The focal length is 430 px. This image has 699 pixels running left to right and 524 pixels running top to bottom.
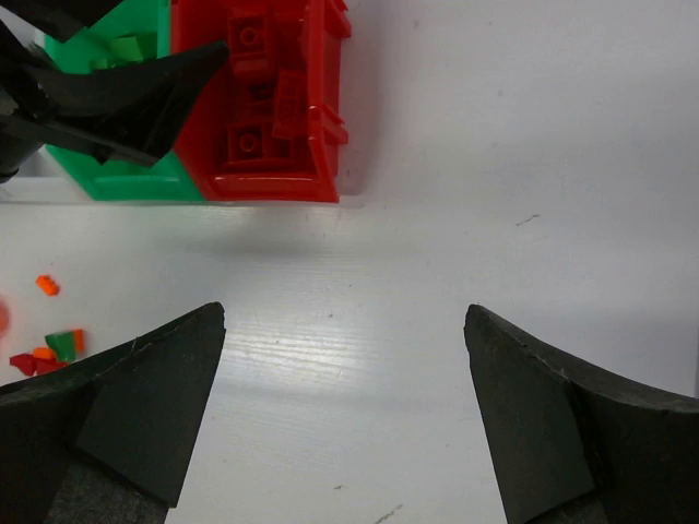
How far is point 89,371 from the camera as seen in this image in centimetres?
8.7

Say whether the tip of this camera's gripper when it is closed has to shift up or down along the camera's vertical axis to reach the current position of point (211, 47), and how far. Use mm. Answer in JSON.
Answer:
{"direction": "up", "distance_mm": 138}

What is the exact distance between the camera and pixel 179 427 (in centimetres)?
11.3

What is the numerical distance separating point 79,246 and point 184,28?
0.866ft

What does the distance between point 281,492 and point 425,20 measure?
1.433 ft

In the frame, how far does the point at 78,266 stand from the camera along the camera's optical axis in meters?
0.451

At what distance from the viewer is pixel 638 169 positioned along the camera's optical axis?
0.311 metres

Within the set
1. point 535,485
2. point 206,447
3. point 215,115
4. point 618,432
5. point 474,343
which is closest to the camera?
point 618,432

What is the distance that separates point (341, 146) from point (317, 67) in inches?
3.40

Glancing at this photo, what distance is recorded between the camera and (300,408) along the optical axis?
392 millimetres

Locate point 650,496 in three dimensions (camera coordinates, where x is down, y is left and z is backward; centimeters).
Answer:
(3.2, -4.0, -5.8)

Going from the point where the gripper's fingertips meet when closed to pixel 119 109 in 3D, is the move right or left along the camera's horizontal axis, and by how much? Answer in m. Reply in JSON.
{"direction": "left", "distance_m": 0.110}

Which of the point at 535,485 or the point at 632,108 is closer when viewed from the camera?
the point at 535,485

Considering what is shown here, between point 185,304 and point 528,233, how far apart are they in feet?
1.050

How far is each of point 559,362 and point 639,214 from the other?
0.280 m

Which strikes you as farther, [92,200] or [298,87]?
[92,200]

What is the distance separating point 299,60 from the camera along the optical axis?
13.54 inches

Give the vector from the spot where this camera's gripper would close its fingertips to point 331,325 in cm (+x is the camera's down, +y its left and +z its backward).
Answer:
(4.0, 1.8, -23.0)

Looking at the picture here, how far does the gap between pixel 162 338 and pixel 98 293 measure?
0.405m

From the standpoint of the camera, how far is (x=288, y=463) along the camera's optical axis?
15.66 inches

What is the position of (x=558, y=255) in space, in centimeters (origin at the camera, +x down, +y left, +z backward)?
(-0.3, -15.4, -32.8)

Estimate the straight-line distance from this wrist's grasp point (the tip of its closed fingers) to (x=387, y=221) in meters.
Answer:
0.221

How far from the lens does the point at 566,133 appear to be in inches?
12.68

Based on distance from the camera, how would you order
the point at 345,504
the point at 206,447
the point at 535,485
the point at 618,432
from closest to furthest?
1. the point at 618,432
2. the point at 535,485
3. the point at 345,504
4. the point at 206,447

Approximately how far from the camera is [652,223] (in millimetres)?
310

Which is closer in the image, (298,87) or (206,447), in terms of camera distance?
(298,87)

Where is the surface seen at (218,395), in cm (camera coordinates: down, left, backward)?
(13.2, 13.5, -41.4)
